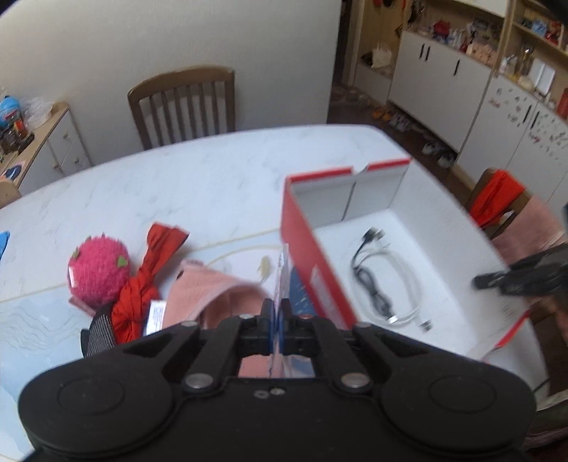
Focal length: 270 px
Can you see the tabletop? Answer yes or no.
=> Yes.
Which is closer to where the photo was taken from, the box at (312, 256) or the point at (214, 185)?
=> The box at (312, 256).
